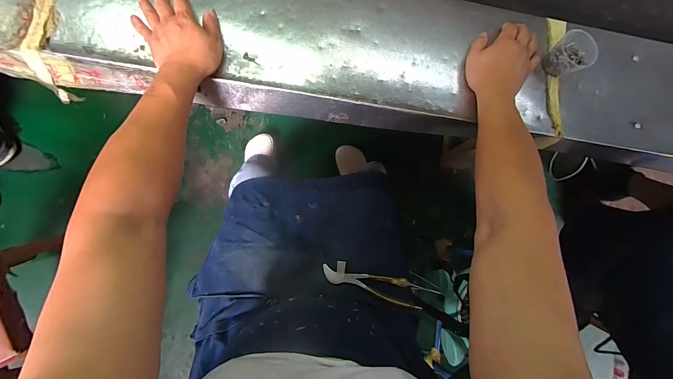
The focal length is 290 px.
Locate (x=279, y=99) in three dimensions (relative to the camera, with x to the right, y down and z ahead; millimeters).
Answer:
(-91, -145, 470)

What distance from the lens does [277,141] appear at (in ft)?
3.950

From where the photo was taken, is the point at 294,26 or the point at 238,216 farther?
the point at 238,216

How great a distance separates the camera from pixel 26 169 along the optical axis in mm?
1075

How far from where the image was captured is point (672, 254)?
768 mm

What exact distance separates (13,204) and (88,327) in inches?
50.16

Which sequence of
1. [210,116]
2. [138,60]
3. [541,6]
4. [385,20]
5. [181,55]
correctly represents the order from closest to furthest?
1. [181,55]
2. [138,60]
3. [385,20]
4. [541,6]
5. [210,116]

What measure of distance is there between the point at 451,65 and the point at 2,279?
3.093 feet

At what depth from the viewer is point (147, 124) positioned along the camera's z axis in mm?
344

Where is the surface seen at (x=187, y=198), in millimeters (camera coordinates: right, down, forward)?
(-556, 34, 1092)

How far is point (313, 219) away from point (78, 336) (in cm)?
43.5

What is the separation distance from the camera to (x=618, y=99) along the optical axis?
522mm

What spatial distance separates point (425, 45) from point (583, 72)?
11.29 inches

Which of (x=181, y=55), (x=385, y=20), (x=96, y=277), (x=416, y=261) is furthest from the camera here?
(x=416, y=261)

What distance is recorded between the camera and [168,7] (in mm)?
431

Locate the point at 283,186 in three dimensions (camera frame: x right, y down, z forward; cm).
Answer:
(-11.5, -0.8, 63.4)

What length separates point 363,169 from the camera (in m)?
0.711

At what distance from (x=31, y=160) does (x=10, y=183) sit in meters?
0.100

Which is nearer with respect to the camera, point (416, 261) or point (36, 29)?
point (36, 29)

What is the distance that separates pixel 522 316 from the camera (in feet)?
0.873

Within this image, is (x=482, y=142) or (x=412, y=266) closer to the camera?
(x=482, y=142)

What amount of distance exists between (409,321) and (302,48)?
547mm

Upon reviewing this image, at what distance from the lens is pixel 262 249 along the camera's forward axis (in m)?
0.562
